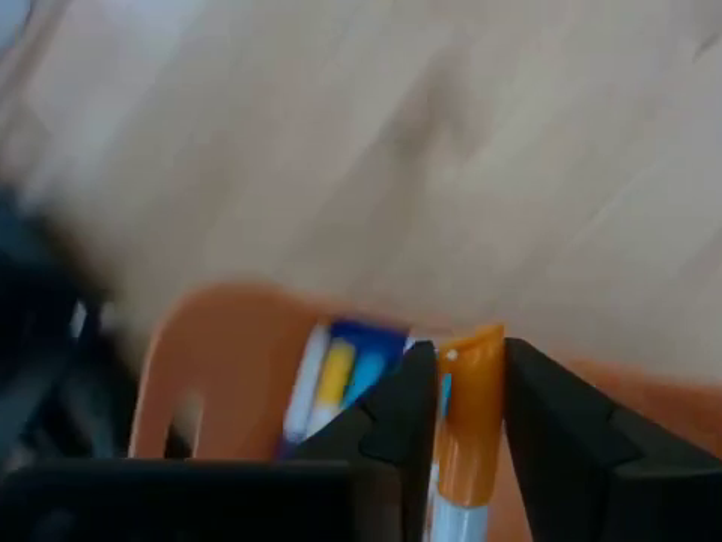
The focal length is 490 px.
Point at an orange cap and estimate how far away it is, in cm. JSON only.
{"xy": [471, 356], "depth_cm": 9.4}
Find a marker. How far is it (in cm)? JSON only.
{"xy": [337, 366], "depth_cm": 20.7}
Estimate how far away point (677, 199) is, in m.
0.198
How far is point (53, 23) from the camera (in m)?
0.345
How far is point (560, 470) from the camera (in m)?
0.067
